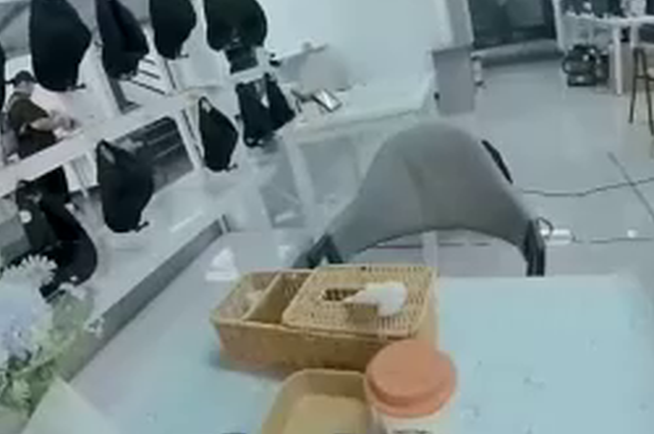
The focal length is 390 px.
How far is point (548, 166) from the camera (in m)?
2.396
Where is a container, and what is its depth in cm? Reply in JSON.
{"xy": [406, 377], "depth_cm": 33.9}
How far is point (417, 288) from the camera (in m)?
0.479
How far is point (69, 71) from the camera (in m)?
0.896
